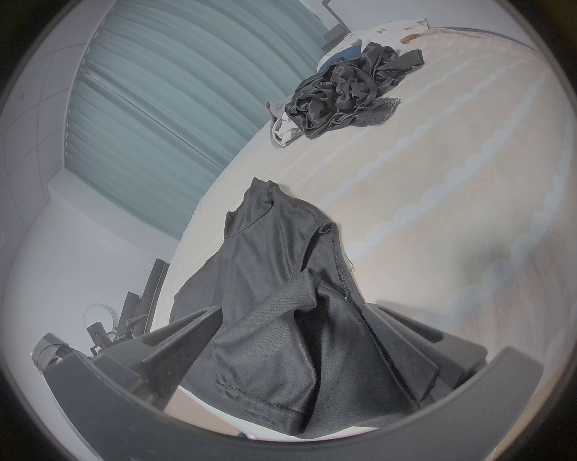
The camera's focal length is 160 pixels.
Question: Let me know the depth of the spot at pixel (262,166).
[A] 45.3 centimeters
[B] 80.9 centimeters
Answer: A

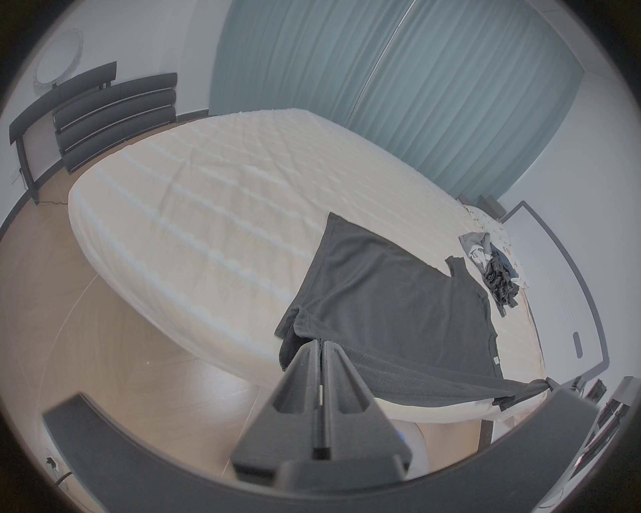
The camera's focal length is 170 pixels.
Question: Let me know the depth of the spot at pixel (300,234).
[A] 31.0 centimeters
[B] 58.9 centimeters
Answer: A

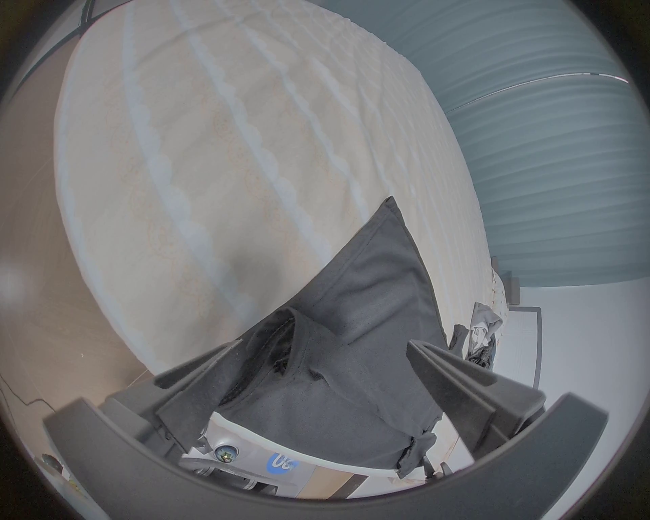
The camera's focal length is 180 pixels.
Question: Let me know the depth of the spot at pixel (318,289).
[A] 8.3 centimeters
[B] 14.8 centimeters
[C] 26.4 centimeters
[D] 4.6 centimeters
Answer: B

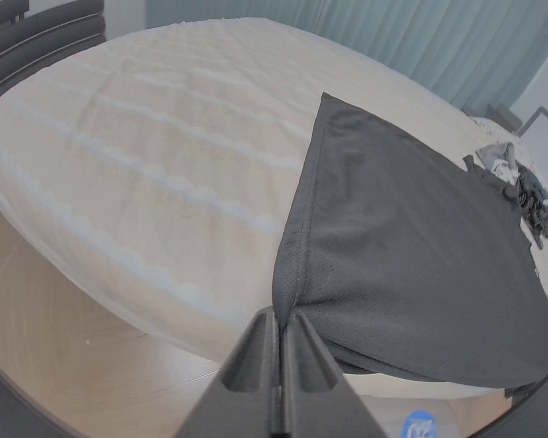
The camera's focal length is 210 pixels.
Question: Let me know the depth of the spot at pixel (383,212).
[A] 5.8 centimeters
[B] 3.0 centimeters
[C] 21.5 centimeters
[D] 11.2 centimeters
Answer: C

